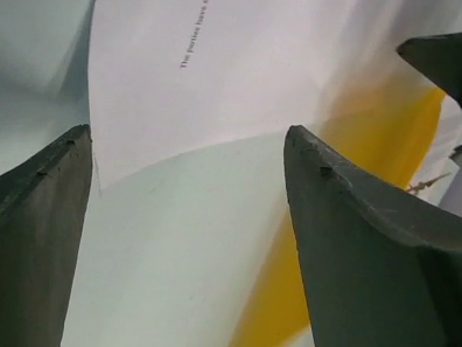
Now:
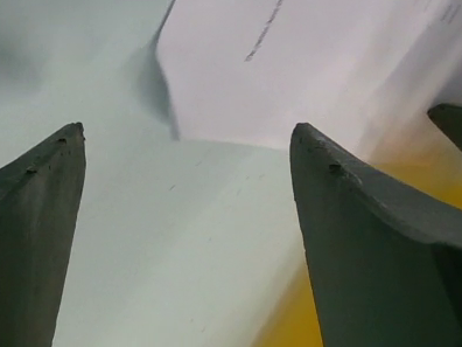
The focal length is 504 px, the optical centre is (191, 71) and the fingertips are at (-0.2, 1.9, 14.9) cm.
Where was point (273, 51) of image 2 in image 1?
[210, 50]
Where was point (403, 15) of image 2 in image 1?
out of view
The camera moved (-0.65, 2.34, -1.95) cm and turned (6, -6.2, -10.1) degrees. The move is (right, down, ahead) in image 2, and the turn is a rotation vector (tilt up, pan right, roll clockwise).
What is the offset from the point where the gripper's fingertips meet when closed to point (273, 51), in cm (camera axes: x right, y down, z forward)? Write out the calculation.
In image 1: (210, 50)
Lens distortion: small
With the camera's turn undone = (210, 50) rotated by (-6, 6.2, 10.1) degrees = (264, 111)
Parallax in y = 111 - 51 = 60 px
Pixels from centre = 111 - 71 = 40 px
Depth = (focal length * move down - pixels from centre * move ahead) / parallax = (504 * 2.34 - 40 * (-1.95)) / 60 = (1179.36 - (-78)) / 60 = 1257.36 / 60 = 21.0 cm
Right of the camera = (x - centre x) * depth / focal length = (273 - 191) * 21.0 / 504 = 3.4 cm
Down from the camera = (y - centre y) * depth / focal length = (51 - 71) * 21.0 / 504 = -0.8 cm
From the fingertips = (right, down, depth) - fingertips = (3.4, -0.8, 21.0) - (-0.2, 1.9, 14.9) = (3.6, -2.7, 6.1) cm
If I closed now, would that point be between the fingertips? no
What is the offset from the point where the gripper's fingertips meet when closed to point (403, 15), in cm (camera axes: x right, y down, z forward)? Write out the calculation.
In image 1: out of view, so can't triangulate
Estimated depth ≈ 26.3 cm
Right of the camera = (x - centre x) * depth / focal length = (403 - 191) * 26.3 / 504 = 11.1 cm
Down from the camera = (y - centre y) * depth / focal length = (15 - 71) * 26.3 / 504 = -2.9 cm
From the fingertips = (right, down, depth) - fingertips = (11.1, -2.9, 26.3) - (-0.2, 1.9, 14.9) = (11.3, -4.8, 11.4) cm
If I closed now, would that point be between the fingertips? no
